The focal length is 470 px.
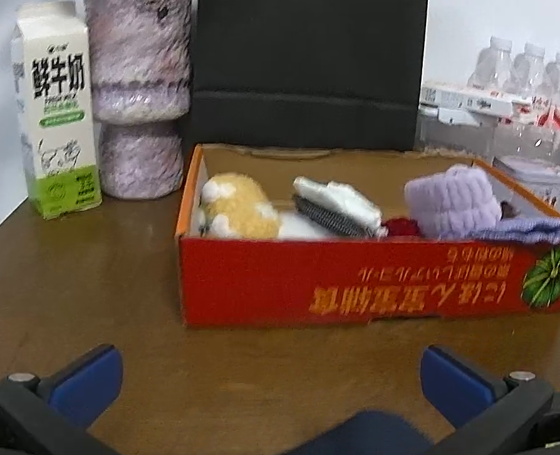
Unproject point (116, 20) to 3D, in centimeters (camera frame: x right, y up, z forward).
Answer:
(-16.9, 21.6, 43.2)

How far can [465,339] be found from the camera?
31.7 centimetres

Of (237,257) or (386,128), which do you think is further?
(386,128)

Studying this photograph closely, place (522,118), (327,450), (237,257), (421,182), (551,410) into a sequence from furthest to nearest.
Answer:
(522,118)
(421,182)
(237,257)
(327,450)
(551,410)

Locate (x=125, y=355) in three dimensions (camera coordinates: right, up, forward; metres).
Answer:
(-0.100, -0.083, 0.284)

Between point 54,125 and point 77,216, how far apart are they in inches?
4.05

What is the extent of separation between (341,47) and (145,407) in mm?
405

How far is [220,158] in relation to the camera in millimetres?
494

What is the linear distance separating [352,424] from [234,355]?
104 millimetres

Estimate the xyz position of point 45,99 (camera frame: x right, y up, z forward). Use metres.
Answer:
(-0.239, 0.132, 0.423)

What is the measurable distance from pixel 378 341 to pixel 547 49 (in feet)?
1.874

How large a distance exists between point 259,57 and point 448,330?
13.21 inches

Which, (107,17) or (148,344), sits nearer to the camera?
(148,344)

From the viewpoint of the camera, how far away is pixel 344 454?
196 mm

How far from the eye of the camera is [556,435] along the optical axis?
0.081 meters

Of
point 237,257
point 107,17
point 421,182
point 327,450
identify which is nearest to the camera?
point 327,450

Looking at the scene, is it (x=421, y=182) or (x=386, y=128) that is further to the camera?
(x=386, y=128)

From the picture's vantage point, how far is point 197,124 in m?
0.500

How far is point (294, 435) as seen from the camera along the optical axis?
23.4 cm

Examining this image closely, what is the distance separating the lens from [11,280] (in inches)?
13.88

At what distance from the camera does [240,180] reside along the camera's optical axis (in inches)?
15.49

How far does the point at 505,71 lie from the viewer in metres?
0.579

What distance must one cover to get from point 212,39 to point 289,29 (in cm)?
8.3
